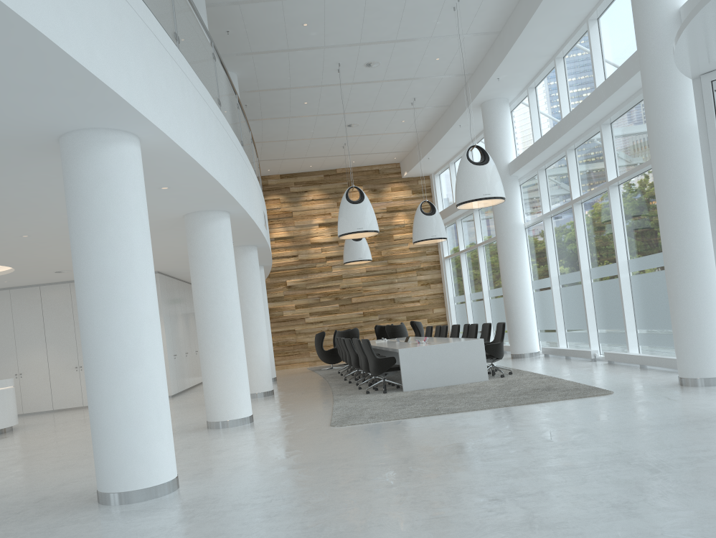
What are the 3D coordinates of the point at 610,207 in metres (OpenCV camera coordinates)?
(4.43, -1.08, 11.25)

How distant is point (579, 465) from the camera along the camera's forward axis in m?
4.66

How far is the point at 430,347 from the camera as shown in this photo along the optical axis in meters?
10.8

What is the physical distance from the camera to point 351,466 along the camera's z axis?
5505 millimetres

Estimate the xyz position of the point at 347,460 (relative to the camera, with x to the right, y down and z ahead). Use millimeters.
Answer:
(-97, 1769, 5794)

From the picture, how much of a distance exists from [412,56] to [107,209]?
32.3 ft

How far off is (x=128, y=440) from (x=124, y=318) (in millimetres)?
1001

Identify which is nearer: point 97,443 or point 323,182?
point 97,443

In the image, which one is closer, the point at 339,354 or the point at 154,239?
the point at 154,239

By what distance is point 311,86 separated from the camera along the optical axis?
1471 cm

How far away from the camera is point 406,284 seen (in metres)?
22.3

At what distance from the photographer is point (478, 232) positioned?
19115 millimetres

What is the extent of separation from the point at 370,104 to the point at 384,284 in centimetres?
752

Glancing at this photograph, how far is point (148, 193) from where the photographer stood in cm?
778

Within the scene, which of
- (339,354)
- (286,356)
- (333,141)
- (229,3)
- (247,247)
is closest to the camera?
(229,3)

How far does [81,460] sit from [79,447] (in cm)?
130

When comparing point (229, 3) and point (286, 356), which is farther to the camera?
point (286, 356)

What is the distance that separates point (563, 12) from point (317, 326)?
13.3 m

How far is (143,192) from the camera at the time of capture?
562cm

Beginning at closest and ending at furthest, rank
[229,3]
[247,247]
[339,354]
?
[229,3]
[247,247]
[339,354]

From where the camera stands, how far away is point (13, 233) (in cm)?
914

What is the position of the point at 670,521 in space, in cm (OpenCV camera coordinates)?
(166, 134, 329)

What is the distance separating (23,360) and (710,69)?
1512 cm
